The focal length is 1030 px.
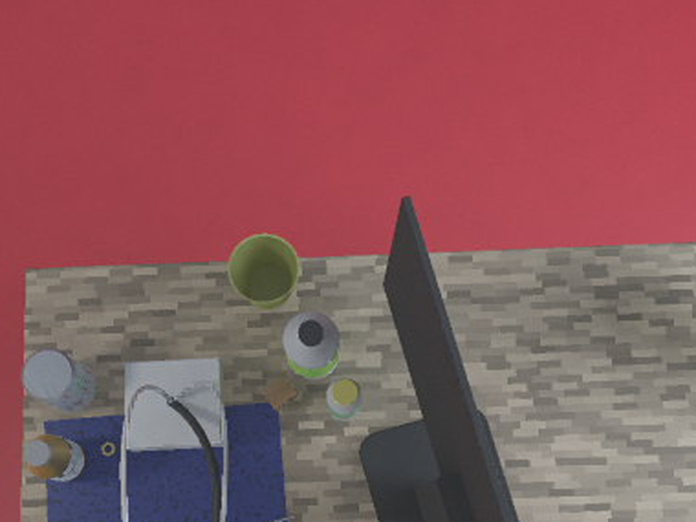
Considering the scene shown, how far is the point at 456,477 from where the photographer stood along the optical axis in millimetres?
1029

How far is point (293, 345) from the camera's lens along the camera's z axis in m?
1.224

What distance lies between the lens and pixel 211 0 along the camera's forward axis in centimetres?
216.7

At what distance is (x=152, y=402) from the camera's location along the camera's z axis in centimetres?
126.7

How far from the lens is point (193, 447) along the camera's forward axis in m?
1.298

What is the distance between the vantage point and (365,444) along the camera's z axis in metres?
1.302

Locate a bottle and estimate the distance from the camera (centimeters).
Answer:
[343,398], 121.1 centimeters

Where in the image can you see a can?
(59, 380)

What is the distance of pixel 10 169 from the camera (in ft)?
6.775

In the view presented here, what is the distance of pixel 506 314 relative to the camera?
1.359m
